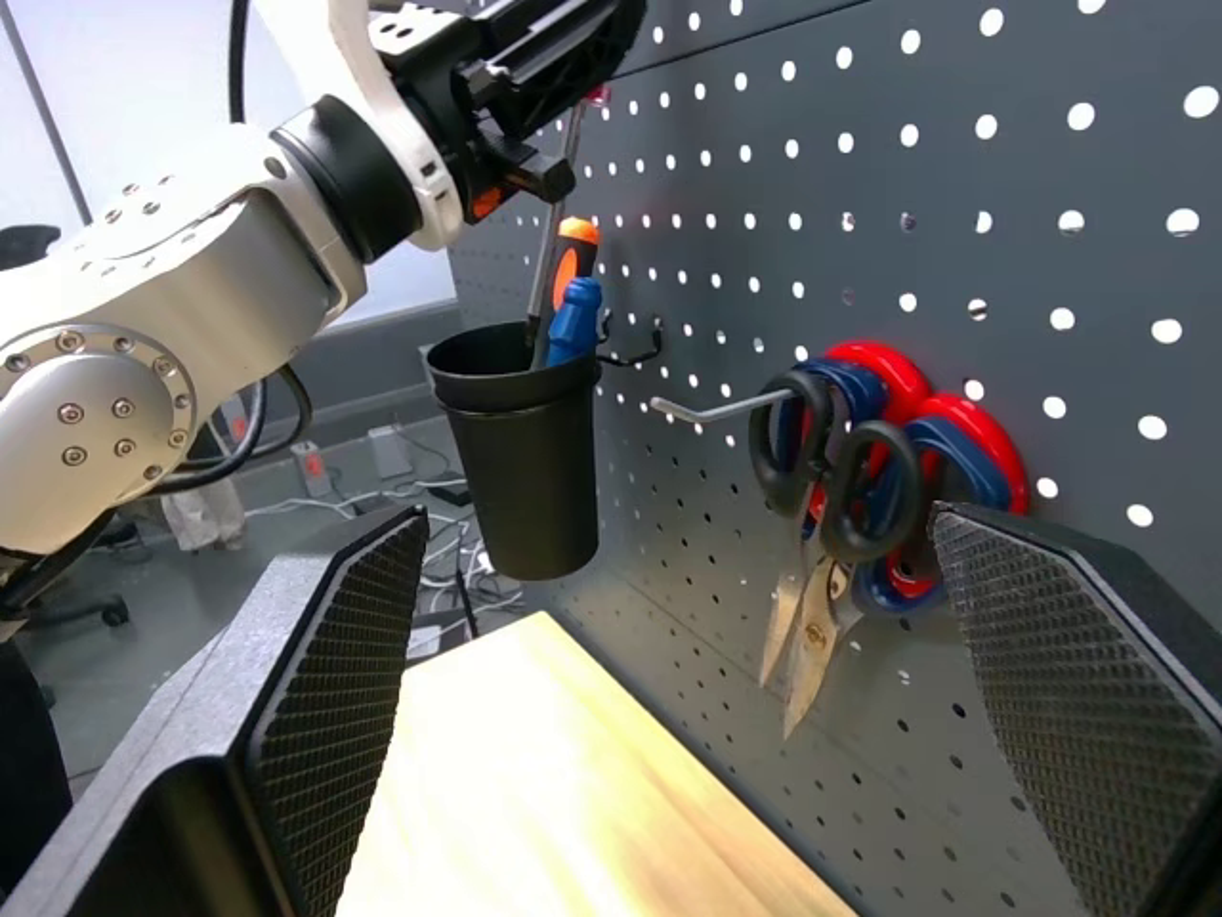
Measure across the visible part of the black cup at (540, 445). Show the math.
True size ~ 6.0 cm
Opposite edges: (467, 469), (590, 429)
Apparent size = sqrt((590 - 467)**2 + (469 - 429)**2) = 129 px
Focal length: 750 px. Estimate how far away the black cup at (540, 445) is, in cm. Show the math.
Distance = focal length * true size / apparent size = 750 * 6.0 / 129 = 34.9 cm
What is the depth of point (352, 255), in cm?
23.1
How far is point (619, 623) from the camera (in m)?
0.51
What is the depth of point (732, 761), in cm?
42.7
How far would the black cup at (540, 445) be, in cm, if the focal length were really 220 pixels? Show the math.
Distance = focal length * true size / apparent size = 220 * 6.0 / 129 = 10.2 cm
